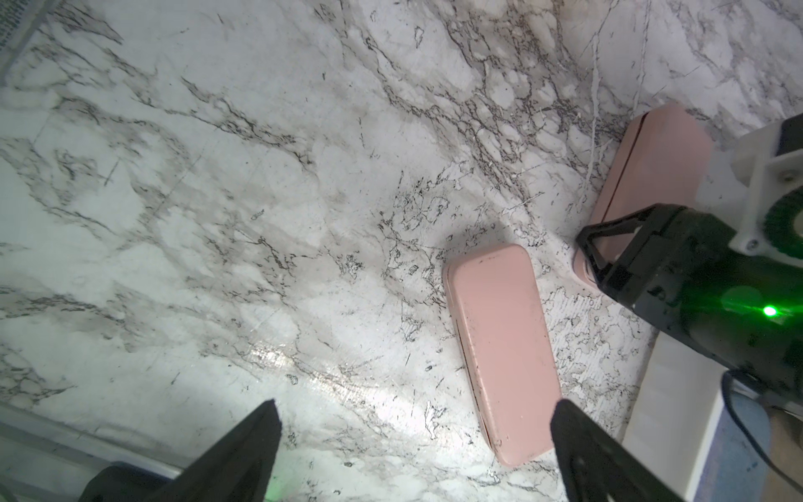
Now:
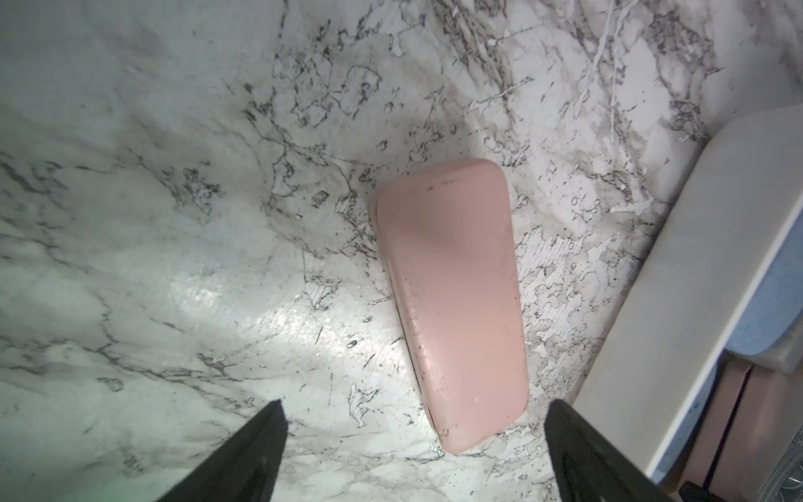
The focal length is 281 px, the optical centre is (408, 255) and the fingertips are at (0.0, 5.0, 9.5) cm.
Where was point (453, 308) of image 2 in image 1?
[498, 340]
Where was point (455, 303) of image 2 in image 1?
[500, 336]
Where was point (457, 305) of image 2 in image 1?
[501, 337]
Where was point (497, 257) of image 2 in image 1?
[527, 306]
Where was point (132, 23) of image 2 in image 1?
[335, 190]
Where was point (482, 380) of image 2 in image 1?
[524, 400]
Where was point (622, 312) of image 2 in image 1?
[650, 363]
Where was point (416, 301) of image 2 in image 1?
[474, 333]
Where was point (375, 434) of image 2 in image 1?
[444, 448]
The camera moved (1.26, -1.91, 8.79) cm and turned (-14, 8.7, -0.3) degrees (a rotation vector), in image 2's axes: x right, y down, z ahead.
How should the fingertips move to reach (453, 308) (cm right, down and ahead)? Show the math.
Match in image 1: (498, 340)
Lens distortion: small, but non-square pixels can throw off triangulation
Estimated depth ≈ 14.3 cm
Right of the camera ≈ 2.2 cm
Down from the camera ≈ 2.5 cm
Offset = (right, down, depth) - fingertips = (2.2, 2.5, 14.3) - (0.0, 5.0, 9.5) = (2.2, -2.5, 4.8) cm
If I closed now, would that point be between the fingertips? no
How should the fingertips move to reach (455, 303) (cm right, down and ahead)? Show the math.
Match in image 1: (500, 336)
Lens distortion: small, but non-square pixels can throw off triangulation
Estimated depth ≈ 14.3 cm
Right of the camera = (x - centre x) · depth / focal length = (455 - 408) · 14.3 / 281 = 2.4 cm
Down from the camera = (y - centre y) · depth / focal length = (303 - 255) · 14.3 / 281 = 2.4 cm
Offset = (right, down, depth) - fingertips = (2.4, 2.4, 14.3) - (0.0, 5.0, 9.5) = (2.4, -2.6, 4.8) cm
If I closed now, would that point be between the fingertips? no
